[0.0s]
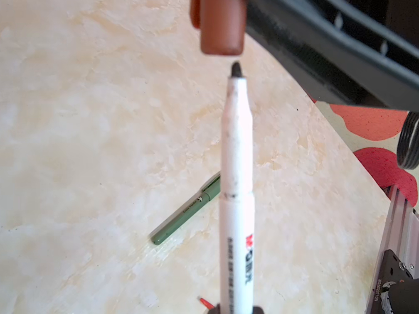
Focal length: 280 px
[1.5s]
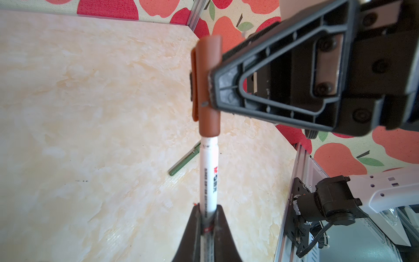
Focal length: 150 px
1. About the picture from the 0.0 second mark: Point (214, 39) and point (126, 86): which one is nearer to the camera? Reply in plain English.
Point (214, 39).
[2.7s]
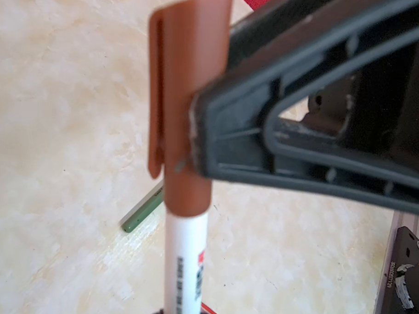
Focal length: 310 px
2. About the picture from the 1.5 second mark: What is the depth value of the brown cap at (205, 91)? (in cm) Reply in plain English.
Roughly 6.6 centimetres from the viewpoint.
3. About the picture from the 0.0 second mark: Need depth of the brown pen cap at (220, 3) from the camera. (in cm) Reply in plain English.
6.5 centimetres.
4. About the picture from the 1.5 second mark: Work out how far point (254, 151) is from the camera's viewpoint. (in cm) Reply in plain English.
About 46.2 centimetres from the camera.
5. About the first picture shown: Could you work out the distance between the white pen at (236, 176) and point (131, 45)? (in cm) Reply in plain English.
It's about 37.7 centimetres.
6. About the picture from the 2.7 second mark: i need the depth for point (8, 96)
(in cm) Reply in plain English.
Estimated at 27.3 centimetres.
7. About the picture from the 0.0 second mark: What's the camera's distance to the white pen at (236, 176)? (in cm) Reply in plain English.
Estimated at 7.6 centimetres.
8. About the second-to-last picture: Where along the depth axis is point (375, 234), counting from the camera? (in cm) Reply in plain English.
Maybe 59.3 centimetres.
